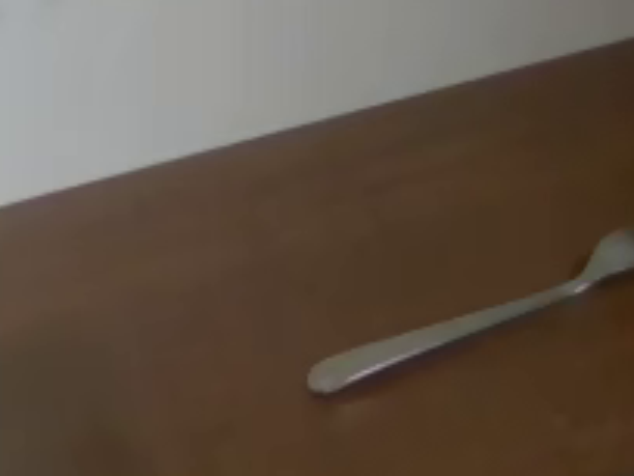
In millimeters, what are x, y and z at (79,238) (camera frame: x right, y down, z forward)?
(-133, 0, 549)

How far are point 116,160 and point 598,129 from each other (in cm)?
27.4

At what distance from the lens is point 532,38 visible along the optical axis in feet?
2.137

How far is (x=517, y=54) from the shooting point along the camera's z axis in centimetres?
65.3

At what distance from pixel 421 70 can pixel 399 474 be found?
0.342 meters

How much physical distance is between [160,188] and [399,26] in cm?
17.4

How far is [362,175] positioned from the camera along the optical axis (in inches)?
22.05

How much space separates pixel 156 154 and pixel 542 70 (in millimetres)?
239

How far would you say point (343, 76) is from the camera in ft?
2.068

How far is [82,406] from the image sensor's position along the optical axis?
1.354ft

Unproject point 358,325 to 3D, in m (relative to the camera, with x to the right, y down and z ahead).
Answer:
(0.016, 0.037, 0.438)

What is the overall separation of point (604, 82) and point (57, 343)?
35.1cm

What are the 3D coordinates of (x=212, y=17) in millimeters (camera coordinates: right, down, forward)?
(-63, -129, 591)

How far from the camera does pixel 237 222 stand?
0.535 meters

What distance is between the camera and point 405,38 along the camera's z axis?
629mm

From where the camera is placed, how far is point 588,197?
19.79 inches

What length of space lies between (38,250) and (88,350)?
0.113 metres

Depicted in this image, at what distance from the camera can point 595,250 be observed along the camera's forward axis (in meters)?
0.460
